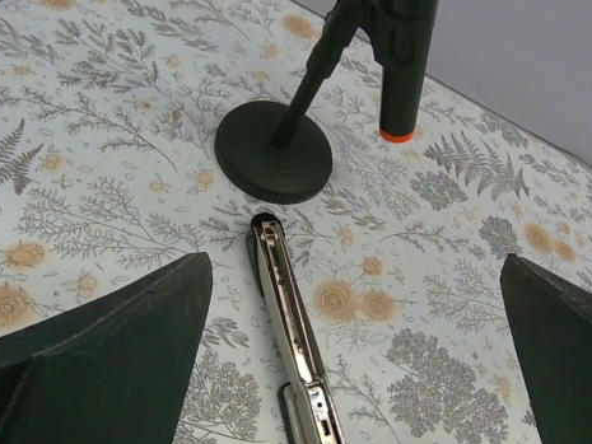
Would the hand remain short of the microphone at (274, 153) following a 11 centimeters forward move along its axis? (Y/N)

Y

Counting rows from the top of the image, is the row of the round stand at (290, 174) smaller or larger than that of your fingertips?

smaller

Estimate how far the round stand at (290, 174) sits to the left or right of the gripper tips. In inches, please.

2.6 left

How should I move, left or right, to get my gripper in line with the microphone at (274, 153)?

left

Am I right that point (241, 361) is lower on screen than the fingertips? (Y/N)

Y

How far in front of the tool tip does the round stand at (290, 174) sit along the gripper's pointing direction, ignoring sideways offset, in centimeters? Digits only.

23.9

